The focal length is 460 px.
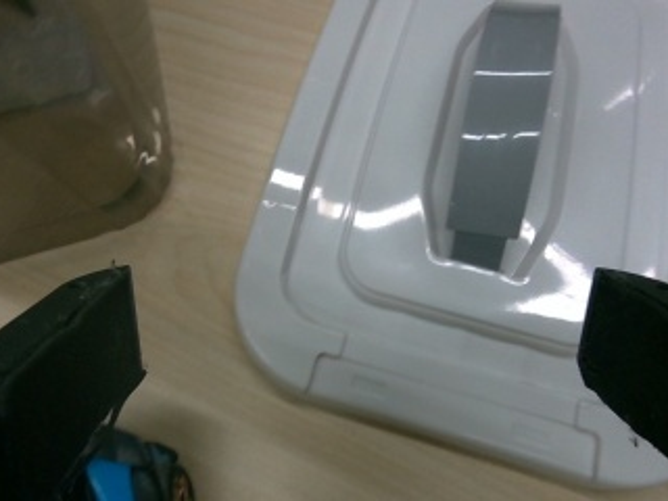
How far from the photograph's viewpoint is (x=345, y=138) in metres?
0.192

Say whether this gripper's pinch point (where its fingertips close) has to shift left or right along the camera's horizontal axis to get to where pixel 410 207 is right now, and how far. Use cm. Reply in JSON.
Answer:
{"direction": "right", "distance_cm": 2.5}

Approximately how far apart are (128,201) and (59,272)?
0.039 metres

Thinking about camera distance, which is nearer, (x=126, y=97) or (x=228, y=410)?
(x=228, y=410)

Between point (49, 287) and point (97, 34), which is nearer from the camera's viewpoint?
point (49, 287)

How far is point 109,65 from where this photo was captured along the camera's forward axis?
21.0 centimetres

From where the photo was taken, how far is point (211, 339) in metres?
0.168

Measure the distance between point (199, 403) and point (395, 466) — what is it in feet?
0.235

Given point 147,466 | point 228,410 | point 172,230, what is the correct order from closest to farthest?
point 147,466, point 228,410, point 172,230

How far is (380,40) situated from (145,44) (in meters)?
0.113

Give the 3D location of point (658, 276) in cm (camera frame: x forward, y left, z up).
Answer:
(17.2, -12.0, -1.0)

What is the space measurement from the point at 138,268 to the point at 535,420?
0.156m

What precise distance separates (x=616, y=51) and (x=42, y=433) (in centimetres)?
25.1

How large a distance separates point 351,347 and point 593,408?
84 millimetres

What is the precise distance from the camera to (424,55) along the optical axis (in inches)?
8.15

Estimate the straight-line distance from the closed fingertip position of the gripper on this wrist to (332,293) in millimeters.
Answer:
58

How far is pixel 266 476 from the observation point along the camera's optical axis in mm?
152

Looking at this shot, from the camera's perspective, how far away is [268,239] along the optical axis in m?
0.172

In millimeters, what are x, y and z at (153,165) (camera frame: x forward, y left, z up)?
(191, 77, 36)

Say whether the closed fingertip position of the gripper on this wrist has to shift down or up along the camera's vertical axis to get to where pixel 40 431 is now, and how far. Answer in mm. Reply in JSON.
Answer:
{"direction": "down", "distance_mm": 18}

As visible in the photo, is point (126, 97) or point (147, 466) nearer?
point (147, 466)

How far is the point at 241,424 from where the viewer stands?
0.158 metres

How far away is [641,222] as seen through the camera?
7.06 inches

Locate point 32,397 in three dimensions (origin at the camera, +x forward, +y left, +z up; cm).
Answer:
(5.7, 3.9, -1.9)

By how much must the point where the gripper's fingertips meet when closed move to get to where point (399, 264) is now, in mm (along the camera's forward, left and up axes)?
(60, -20, 1)

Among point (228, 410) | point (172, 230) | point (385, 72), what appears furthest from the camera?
point (385, 72)

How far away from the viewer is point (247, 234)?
0.566 feet
